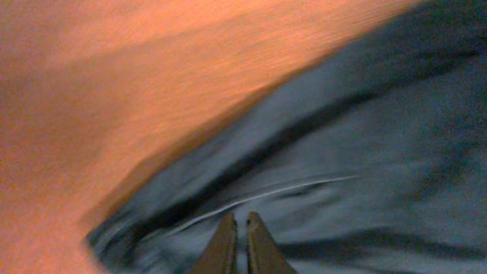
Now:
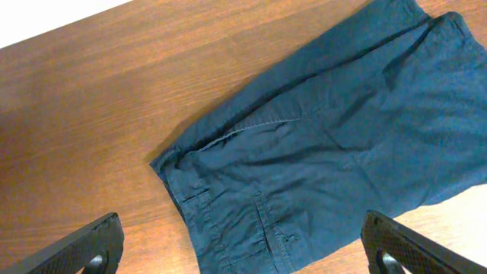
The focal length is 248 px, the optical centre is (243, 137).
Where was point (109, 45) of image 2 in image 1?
[25, 22]
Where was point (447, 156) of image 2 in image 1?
out of view
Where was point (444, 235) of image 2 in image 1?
out of view
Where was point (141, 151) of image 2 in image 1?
[77, 206]
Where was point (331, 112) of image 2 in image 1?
[402, 167]
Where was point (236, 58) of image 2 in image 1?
[235, 58]
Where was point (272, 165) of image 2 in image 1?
[299, 259]
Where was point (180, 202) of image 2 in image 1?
out of view
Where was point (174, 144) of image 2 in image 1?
[129, 206]
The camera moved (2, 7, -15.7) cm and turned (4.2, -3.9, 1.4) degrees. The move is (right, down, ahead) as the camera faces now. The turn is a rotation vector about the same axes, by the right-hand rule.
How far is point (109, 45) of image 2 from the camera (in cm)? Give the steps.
Same point in image 1: (25, 22)
Lens distortion: small
With the camera's turn undone = (25, 22) rotated by (-4.2, 3.9, -1.4) degrees = (57, 54)
Parallax in x = 57 - 109 = -52 px
Pixels from centre = 57 - 243 = -186 px
Depth = (focal length · move right - pixels from centre · move ahead) / parallax = (248 · 2 - (-186) · (-15.7)) / (-52) = (496 - 2920.2) / (-52) = -2424.2 / (-52) = 46.6 cm
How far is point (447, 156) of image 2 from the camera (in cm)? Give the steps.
Same point in image 1: out of view, so can't triangulate
Depth ≈ 30.5 cm
